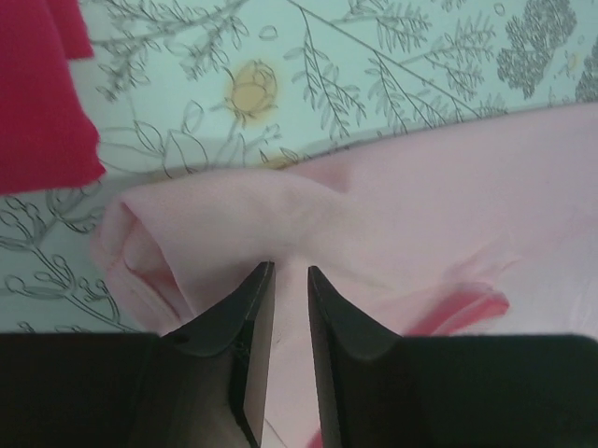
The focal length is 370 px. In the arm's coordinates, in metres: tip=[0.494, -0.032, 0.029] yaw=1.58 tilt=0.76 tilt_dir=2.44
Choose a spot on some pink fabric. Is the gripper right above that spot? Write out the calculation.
Pink fabric: at (414, 219)
Spot straight below the gripper: (277, 263)
Gap right in the picture ≈ 0.085 m
Gap up in the picture ≈ 0.005 m
Picture right, in the arm's axes = (cos(yaw), sin(yaw)) = (cos(1.58), sin(1.58)) = (-0.009, 1.000)
Picture up, in the arm's axes = (-sin(yaw), cos(yaw)) = (-1.000, -0.009)
Move = gap right · picture right + gap up · picture up = 0.085 · (-0.009, 1.000) + 0.005 · (-1.000, -0.009) = (-0.006, 0.085) m
Target = tip + move = (0.494, -0.032) + (-0.006, 0.085) = (0.488, 0.053) m
Distance to move = √((-0.006)² + 0.085²) = 0.085 m
Lined up (within 0.02 m)? 0.085 ≥ 0.02, so no
